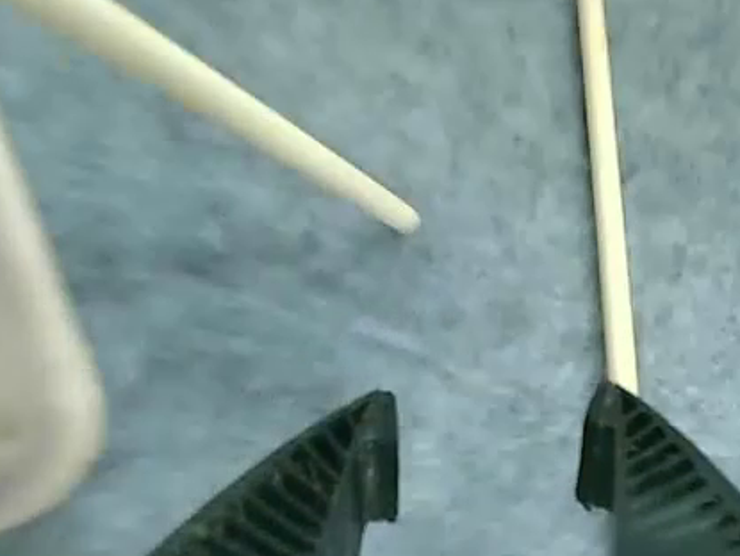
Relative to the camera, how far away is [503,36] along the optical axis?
175 mm

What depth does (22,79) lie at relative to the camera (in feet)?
0.568

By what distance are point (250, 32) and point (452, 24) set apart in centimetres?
4.4

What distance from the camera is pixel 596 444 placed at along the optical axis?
0.111 m

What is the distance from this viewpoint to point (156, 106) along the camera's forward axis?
172mm

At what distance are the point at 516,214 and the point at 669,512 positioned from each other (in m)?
0.085

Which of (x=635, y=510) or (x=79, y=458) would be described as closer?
(x=635, y=510)

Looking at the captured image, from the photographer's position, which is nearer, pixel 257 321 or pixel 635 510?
pixel 635 510

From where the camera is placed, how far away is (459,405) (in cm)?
16.0

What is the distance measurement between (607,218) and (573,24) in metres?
0.046

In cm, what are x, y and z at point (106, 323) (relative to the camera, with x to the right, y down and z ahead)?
(-5.1, 0.9, 16.4)

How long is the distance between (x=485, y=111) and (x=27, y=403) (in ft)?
0.350

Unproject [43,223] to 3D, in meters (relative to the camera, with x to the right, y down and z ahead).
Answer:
(-0.064, -0.011, 0.168)

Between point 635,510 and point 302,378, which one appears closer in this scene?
point 635,510

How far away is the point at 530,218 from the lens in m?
0.167

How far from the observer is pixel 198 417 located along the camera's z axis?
160mm

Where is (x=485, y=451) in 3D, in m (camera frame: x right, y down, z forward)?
(0.023, 0.034, 0.159)

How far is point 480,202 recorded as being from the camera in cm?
16.8

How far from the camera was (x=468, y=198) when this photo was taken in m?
0.168

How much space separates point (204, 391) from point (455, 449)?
50 mm

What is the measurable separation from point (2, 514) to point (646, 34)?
0.163 m
